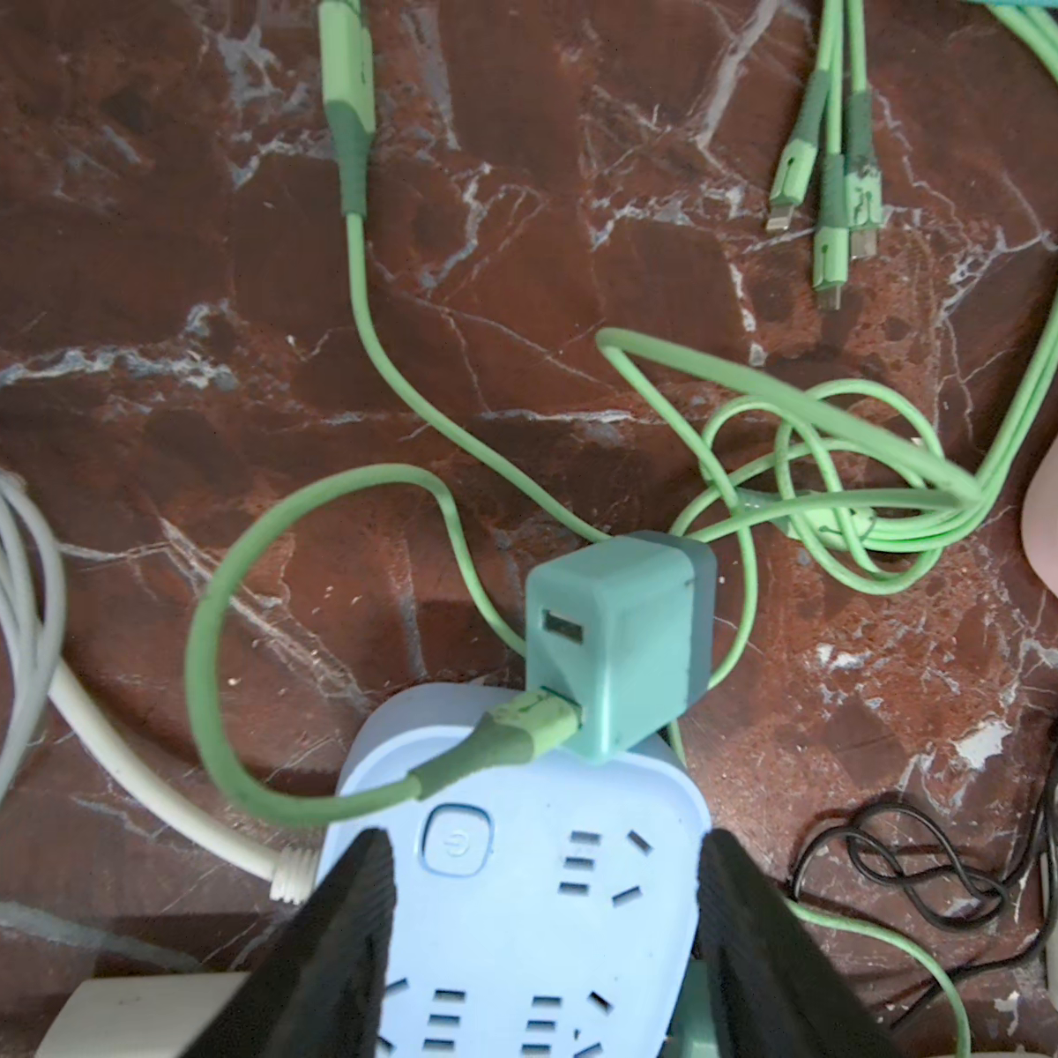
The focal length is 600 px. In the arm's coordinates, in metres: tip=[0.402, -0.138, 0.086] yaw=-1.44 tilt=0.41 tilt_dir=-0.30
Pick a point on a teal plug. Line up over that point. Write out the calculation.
Teal plug: pixel (618, 600)
Where the gripper would land: (492, 689)
Error right in the picture ≈ 0.023 m
Error up in the picture ≈ 0.033 m
Picture right, in the arm's axes = (cos(yaw), sin(yaw)) = (cos(-1.44), sin(-1.44)) = (0.130, -0.991)
Picture up, in the arm's axes = (-sin(yaw), cos(yaw)) = (0.991, 0.130)
Move = error right × picture right + error up × picture up = 0.023 × (0.130, -0.991) + 0.033 × (0.991, 0.130) = (0.036, -0.019) m
Goal = tip + move = (0.402, -0.138) + (0.036, -0.019) = (0.438, -0.157) m
Distance to move = √(0.036² + (-0.019)²) = 0.041 m
Already lined up (within 0.02 m)? 0.041 ≥ 0.02, so no
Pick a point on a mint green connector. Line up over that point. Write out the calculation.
Mint green connector: pixel (800, 152)
Where the gripper would land: (492, 689)
Error right in the picture ≈ 0.084 m
Error up in the picture ≈ 0.137 m
Picture right, in the arm's axes = (cos(yaw), sin(yaw)) = (cos(-1.44), sin(-1.44)) = (0.130, -0.991)
Picture up, in the arm's axes = (-sin(yaw), cos(yaw)) = (0.991, 0.130)
Move = error right × picture right + error up × picture up = 0.084 × (0.130, -0.991) + 0.137 × (0.991, 0.130) = (0.147, -0.065) m
Goal = tip + move = (0.402, -0.138) + (0.147, -0.065) = (0.549, -0.203) m
Distance to move = √(0.147² + (-0.065)²) = 0.161 m
Already lined up (within 0.02 m)? 0.161 ≥ 0.02, so no
